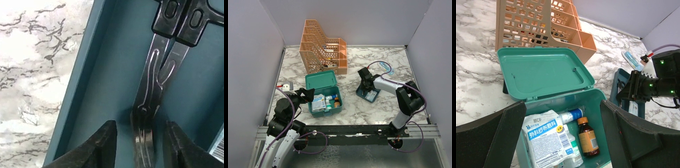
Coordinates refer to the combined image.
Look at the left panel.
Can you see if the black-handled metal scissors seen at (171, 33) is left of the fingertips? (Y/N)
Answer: N
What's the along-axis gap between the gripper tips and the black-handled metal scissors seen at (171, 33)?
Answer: around 1 inch
